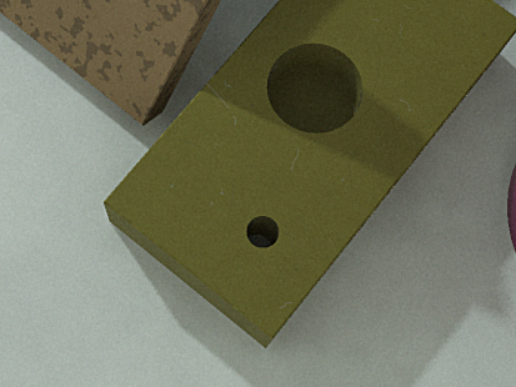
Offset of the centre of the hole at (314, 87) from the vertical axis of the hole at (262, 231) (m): 0.044
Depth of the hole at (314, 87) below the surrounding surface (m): 0.016
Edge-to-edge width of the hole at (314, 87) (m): 0.027
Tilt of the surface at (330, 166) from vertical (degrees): 90
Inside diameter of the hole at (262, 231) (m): 0.009
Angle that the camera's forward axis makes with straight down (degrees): 15
